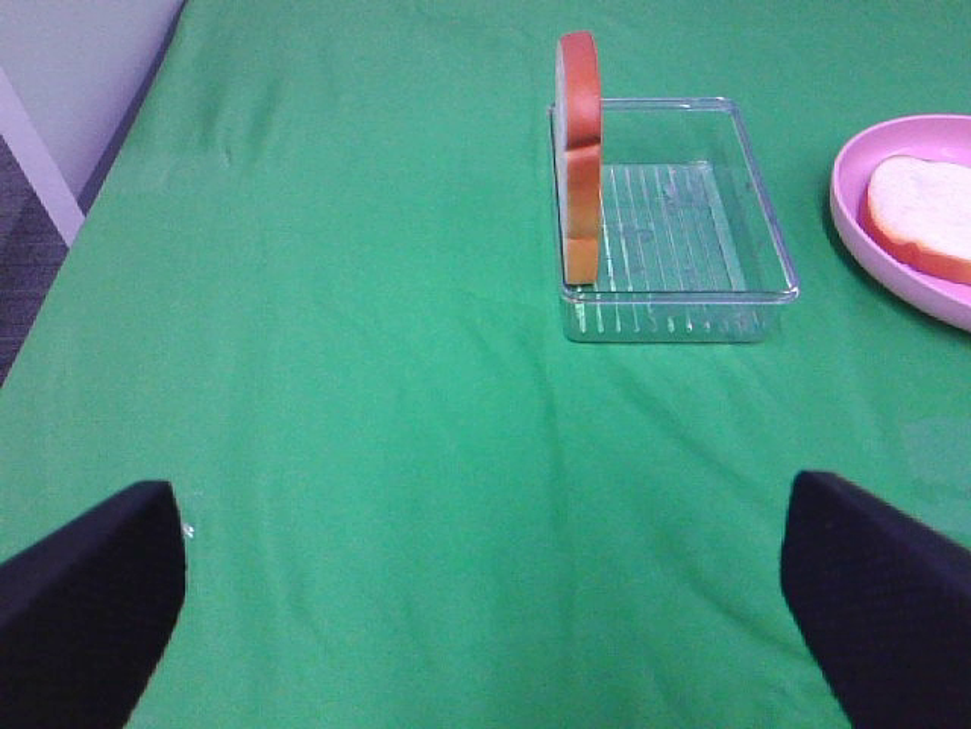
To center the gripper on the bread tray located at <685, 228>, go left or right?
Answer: Right
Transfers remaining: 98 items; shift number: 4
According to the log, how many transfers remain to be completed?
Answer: 98 items
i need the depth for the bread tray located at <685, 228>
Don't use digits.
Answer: Fifty-three centimetres
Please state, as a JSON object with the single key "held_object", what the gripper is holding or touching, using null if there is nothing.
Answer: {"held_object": null}
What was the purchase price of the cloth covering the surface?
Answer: The photo cannot show this.
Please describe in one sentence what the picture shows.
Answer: The picture shows a green cloth-covered surface with a slice of bread standing upright in a clear container, another slice lying in a pink dish at the right, and two dark gripper fingers in the lower corners.
